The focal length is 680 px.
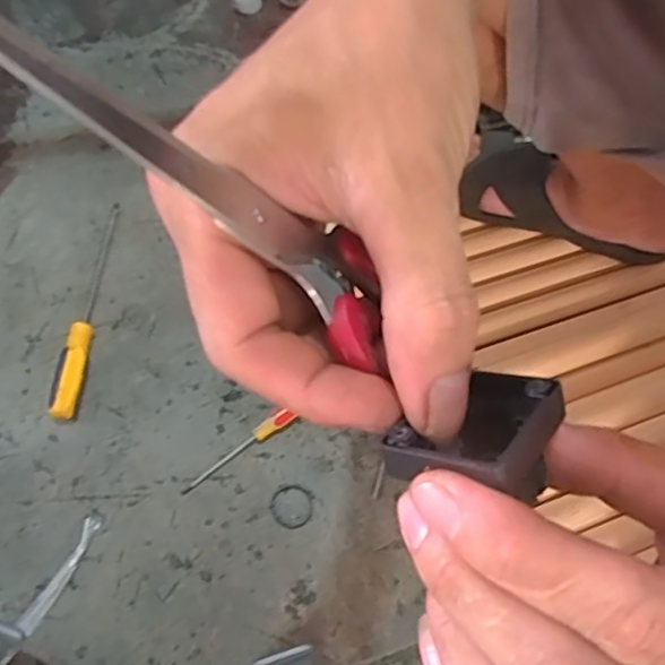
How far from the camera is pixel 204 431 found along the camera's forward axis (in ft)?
1.867

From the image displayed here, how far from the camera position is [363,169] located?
156 mm

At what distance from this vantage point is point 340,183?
0.159 meters

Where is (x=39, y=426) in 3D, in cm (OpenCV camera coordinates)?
(-24.7, 8.0, 56.9)

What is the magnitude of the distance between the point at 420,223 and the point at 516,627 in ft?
0.284

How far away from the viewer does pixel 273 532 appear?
1.742 feet

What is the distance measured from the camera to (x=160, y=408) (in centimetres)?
57.7

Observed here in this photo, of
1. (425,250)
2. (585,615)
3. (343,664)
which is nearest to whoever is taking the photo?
(585,615)

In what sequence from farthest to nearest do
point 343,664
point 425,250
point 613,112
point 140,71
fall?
point 140,71, point 343,664, point 613,112, point 425,250

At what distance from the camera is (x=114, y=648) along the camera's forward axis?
492mm

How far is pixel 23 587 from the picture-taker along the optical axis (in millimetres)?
508

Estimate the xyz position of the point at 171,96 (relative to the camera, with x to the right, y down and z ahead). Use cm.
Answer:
(-18.1, -26.4, 75.7)

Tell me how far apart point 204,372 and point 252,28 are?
0.458 m

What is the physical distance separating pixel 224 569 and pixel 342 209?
42.4 cm

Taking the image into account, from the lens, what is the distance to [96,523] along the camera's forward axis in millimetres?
531

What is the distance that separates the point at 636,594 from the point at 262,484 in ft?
1.463

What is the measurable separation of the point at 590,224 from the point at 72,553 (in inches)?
19.80

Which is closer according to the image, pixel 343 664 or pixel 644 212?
pixel 343 664

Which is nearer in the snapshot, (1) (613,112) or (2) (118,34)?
(1) (613,112)

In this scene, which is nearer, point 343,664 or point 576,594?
point 576,594

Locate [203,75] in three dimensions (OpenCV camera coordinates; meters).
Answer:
(-0.149, -0.296, 0.778)

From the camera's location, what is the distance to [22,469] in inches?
21.69
